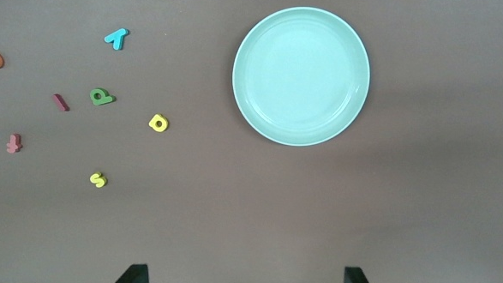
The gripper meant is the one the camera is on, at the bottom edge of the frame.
Where's the blue plate seen at <302, 68> relative to the claw, left or right? -> It's right for the blue plate seen at <302, 68>.
